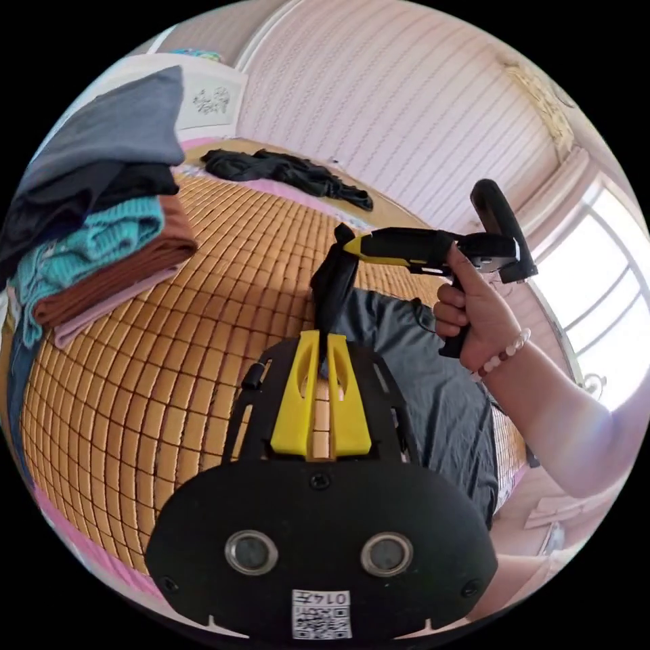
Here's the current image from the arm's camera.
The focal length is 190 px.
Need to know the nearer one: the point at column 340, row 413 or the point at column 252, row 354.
The point at column 340, row 413.
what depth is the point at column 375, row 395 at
3.1 inches.
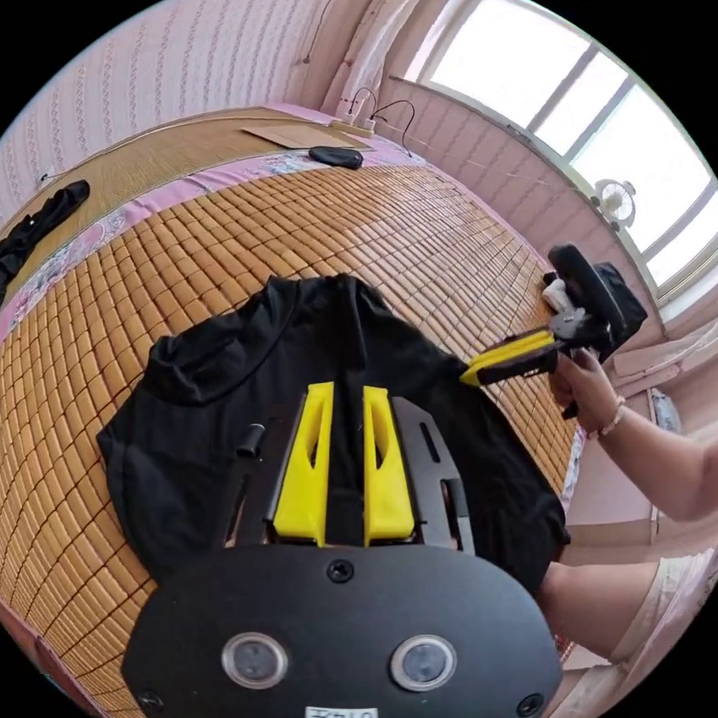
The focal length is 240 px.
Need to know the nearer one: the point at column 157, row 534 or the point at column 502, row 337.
The point at column 157, row 534.
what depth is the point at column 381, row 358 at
11.8 inches.
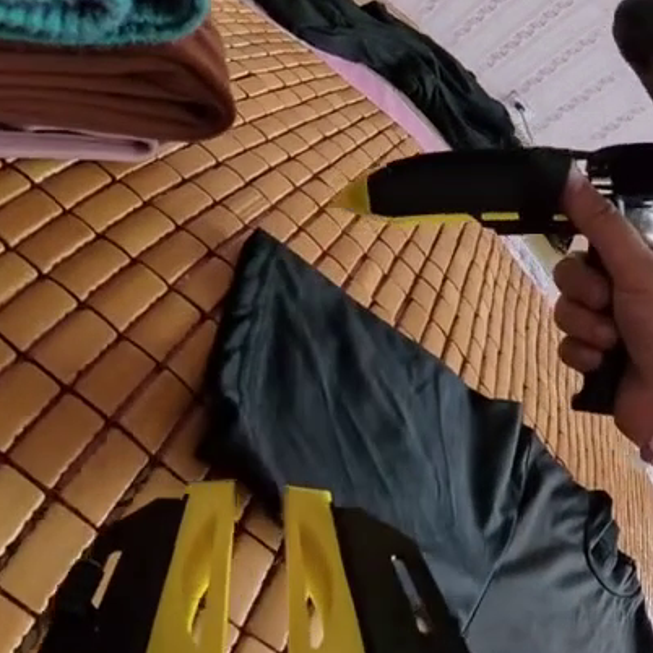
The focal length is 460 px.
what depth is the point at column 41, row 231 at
8.7 inches.
